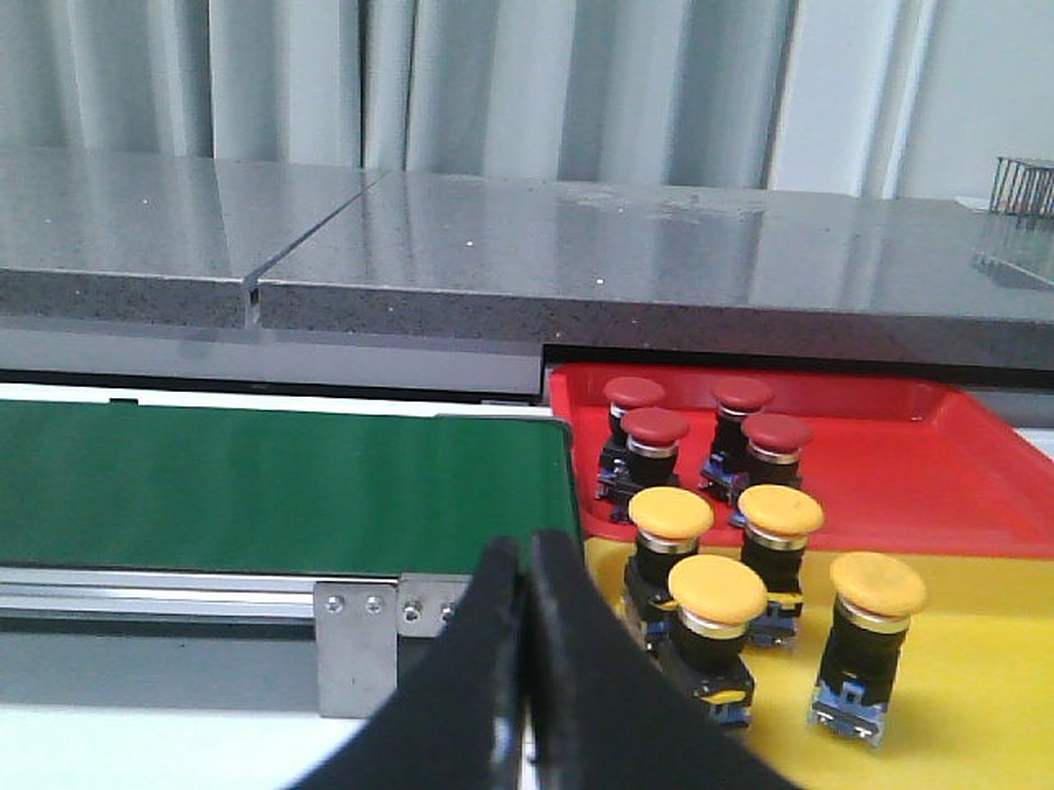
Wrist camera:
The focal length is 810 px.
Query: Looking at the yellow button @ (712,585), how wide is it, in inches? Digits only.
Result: 1.4
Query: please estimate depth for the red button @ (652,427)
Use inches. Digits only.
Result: 17.6
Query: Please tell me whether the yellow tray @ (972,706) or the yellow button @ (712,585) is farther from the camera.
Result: yellow tray
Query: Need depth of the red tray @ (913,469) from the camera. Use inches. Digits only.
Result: 22.7
